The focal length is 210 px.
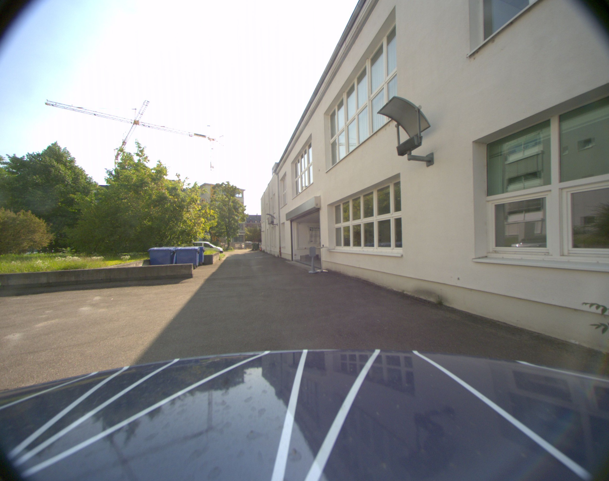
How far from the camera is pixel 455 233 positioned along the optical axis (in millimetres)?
4095

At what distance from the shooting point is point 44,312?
5.51 meters

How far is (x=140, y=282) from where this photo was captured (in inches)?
317

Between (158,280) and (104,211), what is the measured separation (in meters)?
11.9

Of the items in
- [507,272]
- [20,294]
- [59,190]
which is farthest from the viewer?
[59,190]

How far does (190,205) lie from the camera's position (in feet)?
58.1

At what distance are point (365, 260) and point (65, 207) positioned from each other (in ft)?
126

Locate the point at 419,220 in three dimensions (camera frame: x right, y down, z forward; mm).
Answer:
(2608, -520, 4902)

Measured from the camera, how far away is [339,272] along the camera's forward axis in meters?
8.99

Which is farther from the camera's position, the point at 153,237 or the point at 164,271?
the point at 153,237

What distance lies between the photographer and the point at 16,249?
518 inches

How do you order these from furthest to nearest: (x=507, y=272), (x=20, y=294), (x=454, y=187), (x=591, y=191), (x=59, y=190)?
(x=59, y=190) → (x=20, y=294) → (x=454, y=187) → (x=507, y=272) → (x=591, y=191)

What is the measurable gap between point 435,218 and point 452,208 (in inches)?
16.7

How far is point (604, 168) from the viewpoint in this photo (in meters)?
2.58

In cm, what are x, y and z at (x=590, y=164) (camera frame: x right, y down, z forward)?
(554, -153, 417)

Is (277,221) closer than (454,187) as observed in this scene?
No

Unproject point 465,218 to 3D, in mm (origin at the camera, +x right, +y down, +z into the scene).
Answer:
(2911, -449, 3894)

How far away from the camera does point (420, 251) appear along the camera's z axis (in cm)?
491

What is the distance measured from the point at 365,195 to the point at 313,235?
10.1 meters

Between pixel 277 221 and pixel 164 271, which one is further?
pixel 277 221

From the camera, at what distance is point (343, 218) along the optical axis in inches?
365

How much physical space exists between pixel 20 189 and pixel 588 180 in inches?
1497

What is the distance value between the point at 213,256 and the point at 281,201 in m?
8.11
